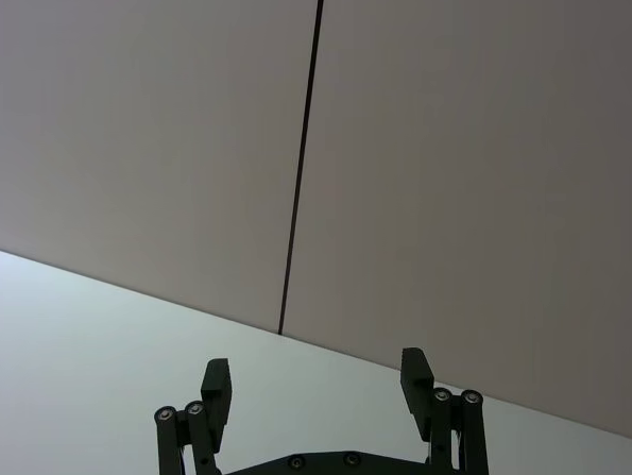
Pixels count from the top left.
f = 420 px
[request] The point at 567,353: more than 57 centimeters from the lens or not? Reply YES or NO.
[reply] NO
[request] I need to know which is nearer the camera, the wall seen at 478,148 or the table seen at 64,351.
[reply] The wall
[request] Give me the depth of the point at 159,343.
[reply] 43.9 centimeters
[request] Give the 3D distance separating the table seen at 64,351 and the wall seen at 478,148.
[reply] 43.6 centimeters
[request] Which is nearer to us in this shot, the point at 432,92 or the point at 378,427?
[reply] The point at 432,92
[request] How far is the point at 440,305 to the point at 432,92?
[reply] 20.0 centimeters
